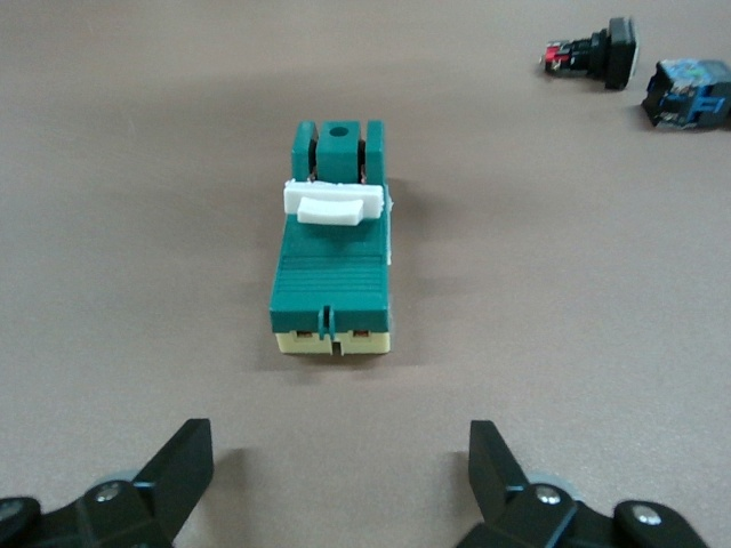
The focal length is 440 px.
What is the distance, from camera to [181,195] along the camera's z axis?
252 millimetres

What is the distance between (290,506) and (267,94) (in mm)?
293

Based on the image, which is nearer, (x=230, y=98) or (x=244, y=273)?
(x=244, y=273)

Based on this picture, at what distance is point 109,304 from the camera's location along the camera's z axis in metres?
0.199

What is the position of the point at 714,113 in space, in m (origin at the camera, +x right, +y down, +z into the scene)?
(0.216, -0.104, 0.275)

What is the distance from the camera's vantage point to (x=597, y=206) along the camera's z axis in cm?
23.5

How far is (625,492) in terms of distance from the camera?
0.455 ft

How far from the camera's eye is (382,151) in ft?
0.630

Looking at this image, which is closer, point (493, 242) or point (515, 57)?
point (493, 242)

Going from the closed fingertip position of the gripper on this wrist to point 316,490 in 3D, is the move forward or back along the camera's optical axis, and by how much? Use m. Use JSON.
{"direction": "back", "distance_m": 0.022}

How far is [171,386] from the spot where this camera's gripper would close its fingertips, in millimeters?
69

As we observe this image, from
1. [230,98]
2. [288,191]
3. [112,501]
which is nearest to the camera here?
[112,501]

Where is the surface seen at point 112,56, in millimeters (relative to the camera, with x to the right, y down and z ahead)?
(-231, -201, 396)

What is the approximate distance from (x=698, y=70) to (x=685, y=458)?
0.250 meters

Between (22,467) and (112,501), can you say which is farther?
(22,467)

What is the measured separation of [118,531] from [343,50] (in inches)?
15.44

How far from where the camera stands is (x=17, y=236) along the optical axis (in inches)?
9.15

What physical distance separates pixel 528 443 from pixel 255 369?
104 mm

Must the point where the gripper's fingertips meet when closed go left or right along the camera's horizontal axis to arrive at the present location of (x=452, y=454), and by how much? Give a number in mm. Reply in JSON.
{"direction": "right", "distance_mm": 39}

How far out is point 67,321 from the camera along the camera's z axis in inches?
7.59

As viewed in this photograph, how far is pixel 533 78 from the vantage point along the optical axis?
34.0 centimetres

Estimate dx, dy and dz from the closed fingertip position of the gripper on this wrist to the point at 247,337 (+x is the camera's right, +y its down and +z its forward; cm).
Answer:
(-4.0, -3.8, 2.0)

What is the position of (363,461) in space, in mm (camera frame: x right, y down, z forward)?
(-2, 61, 148)

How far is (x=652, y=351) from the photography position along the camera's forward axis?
17.4 cm

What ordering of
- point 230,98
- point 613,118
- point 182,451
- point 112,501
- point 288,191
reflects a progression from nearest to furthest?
point 112,501
point 182,451
point 288,191
point 613,118
point 230,98

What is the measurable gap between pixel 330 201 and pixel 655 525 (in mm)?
138

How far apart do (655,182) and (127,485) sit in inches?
11.06
